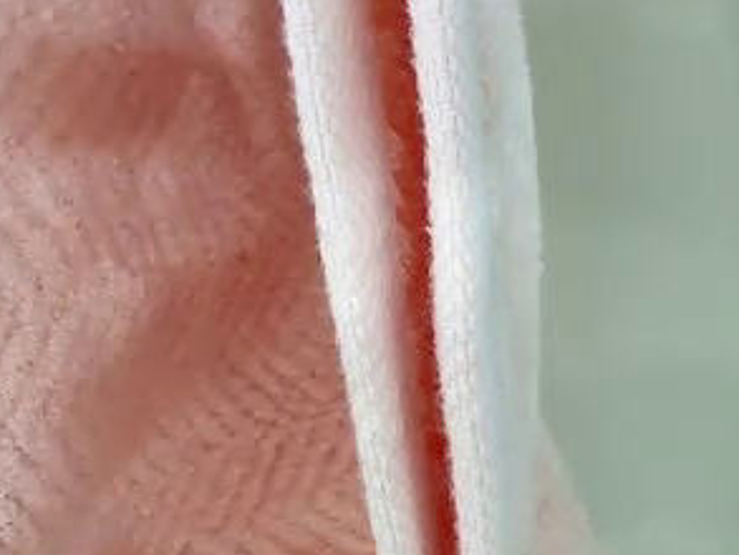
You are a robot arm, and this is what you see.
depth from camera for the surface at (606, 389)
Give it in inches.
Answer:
roughly 19.1 inches
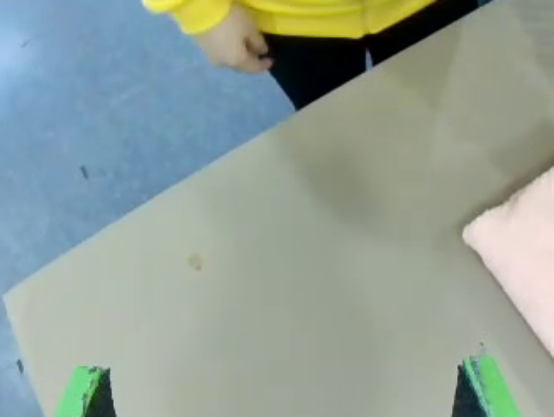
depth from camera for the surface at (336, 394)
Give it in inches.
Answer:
roughly 24.8 inches
